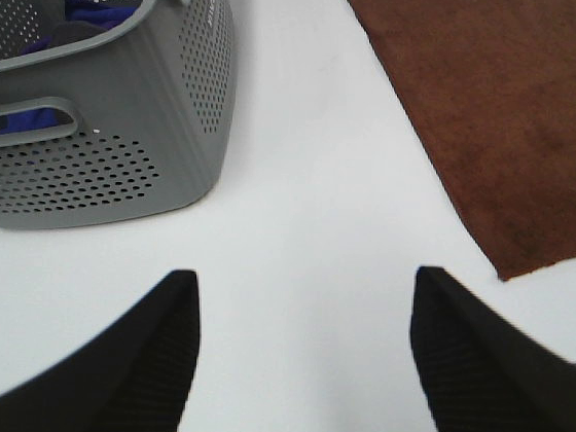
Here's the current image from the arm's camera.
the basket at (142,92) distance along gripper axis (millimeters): 248
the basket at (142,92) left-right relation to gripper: left
